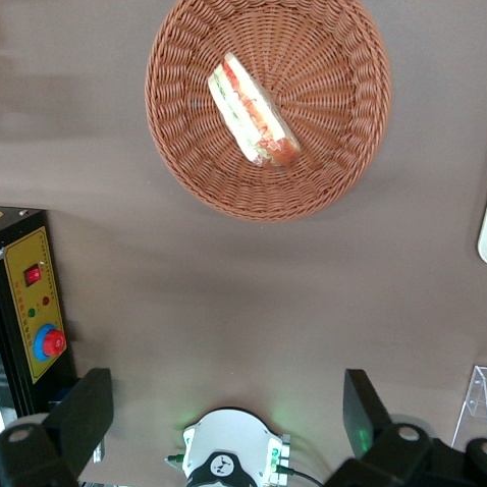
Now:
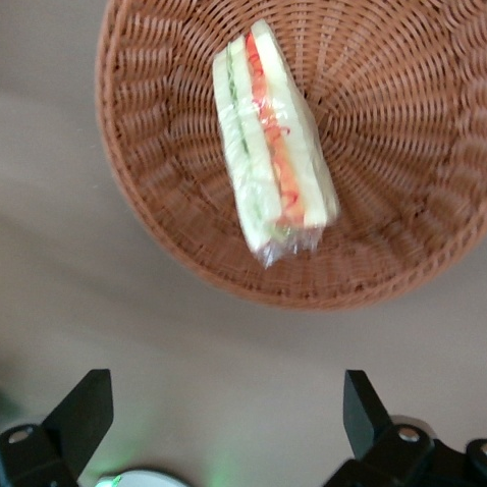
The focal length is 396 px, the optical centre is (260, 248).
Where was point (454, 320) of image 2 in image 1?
[399, 209]
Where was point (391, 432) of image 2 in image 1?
on the gripper
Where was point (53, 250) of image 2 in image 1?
[126, 236]
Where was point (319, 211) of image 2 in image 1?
[280, 131]
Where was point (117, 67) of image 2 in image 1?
[156, 97]
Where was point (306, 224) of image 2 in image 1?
[275, 140]
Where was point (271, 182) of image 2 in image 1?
[252, 126]
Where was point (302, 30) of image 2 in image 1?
[251, 52]
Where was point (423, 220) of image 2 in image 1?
[351, 142]
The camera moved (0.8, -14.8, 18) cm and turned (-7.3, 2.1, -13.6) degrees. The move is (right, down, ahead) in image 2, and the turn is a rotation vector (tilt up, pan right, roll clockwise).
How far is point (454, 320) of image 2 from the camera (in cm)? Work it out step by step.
In image 1: (399, 209)
Lens distortion: small
Without the rotation = (399, 209) rotated by (7.3, -2.1, 13.6) degrees = (396, 191)
Shift in y = 191 - 320 = -129 px
Pixels from centre = 191 - 248 = -57 px
Depth = (focal length * move down - pixels from centre * move ahead) / shift = (396 * (-14.8) - (-57) * 18) / (-129) = (-5860.8 - (-1026)) / (-129) = -4834.8 / (-129) = 37.5 cm
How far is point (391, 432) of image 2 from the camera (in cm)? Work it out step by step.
In image 1: it moves with the camera, so can't triangulate
Depth: about 10.5 cm
